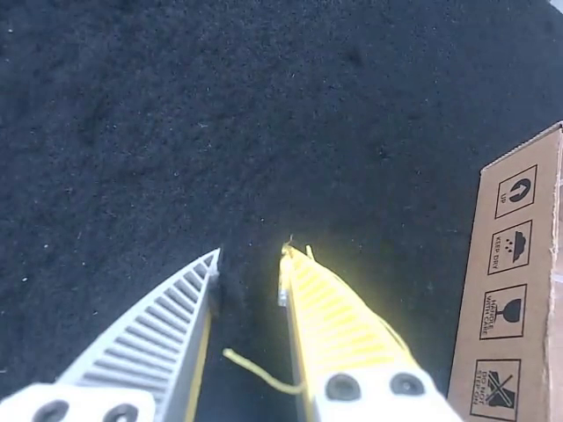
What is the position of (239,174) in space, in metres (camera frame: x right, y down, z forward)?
(-0.016, -0.016, 0.201)

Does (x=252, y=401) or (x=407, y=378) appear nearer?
(x=407, y=378)

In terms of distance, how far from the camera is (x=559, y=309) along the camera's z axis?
15.4cm

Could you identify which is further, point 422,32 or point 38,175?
point 422,32

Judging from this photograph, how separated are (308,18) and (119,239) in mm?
185

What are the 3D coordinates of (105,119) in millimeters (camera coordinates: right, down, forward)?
(-80, -42, 193)

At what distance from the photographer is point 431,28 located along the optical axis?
0.291 meters

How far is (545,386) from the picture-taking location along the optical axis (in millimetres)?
142

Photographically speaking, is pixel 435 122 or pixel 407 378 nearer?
pixel 407 378

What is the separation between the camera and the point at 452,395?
7.22 inches

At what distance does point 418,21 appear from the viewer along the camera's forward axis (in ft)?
0.951

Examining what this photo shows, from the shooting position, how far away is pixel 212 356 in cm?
16.6

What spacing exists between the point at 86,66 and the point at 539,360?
238 millimetres

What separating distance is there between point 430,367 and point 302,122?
0.140 metres

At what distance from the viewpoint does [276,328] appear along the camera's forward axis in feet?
0.580

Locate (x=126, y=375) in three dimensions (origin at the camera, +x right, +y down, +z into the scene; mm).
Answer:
(-32, 37, 87)

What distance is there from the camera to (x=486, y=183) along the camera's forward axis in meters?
0.235

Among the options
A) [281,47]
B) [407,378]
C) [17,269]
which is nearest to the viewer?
[407,378]

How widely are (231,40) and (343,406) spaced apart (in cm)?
21.3

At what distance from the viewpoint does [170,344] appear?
0.321ft

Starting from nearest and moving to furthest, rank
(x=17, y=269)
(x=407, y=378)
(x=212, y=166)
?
(x=407, y=378)
(x=17, y=269)
(x=212, y=166)

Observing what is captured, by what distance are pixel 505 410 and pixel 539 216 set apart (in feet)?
0.281
